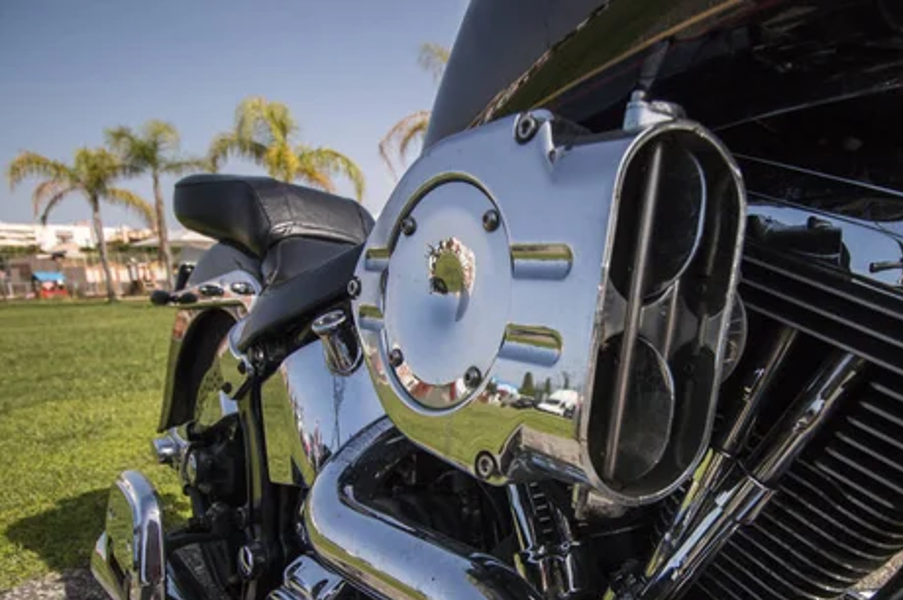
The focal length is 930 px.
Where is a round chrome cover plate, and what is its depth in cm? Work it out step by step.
Location: (446, 297)
Opposite edges: (432, 408), (460, 181)
Size in the image = √((460 − 432)² + (408 − 181)²) = 229 px
Physical size ≈ 14.5 cm
Distance from the camera = focal length × physical size ÷ size in the image = 930 × 14.5 ÷ 229 = 58.9 cm
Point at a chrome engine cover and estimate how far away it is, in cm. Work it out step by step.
Location: (558, 300)
Opposite edges: (393, 418), (739, 175)
Size in the image = √((739 − 393)² + (418 − 175)²) = 423 px
Physical size ≈ 24.2 cm
Distance from the camera = focal length × physical size ÷ size in the image = 930 × 24.2 ÷ 423 = 53.2 cm
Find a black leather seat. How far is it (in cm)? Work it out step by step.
Location: (265, 212)
Opposite edges: (173, 202), (371, 224)
Size in the image = √((371 − 173)² + (224 − 202)²) = 199 px
Physical size ≈ 24.1 cm
Distance from the camera = focal length × physical size ÷ size in the image = 930 × 24.1 ÷ 199 = 112.6 cm
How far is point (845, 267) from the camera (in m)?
0.53
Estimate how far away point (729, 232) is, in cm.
51.8
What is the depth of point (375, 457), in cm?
75.2
